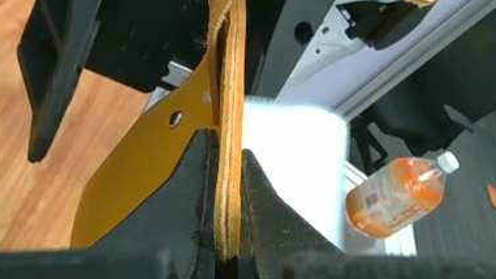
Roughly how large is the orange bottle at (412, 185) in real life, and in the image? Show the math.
Actual size ≈ 20.4 cm
Endpoints: (352, 224), (455, 159)
Size in the image = √((455 - 352)² + (224 - 159)²) = 122 px
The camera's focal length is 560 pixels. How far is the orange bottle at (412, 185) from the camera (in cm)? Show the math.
Depth = focal length × actual size / size in the image = 560 × 20.4 / 122 = 93.6 cm
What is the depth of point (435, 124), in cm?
248.7
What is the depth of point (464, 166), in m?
3.956
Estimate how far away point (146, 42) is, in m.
0.239
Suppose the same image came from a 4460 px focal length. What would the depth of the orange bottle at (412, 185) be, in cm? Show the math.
Depth = focal length × actual size / size in the image = 4460 × 20.4 / 122 = 745.8 cm
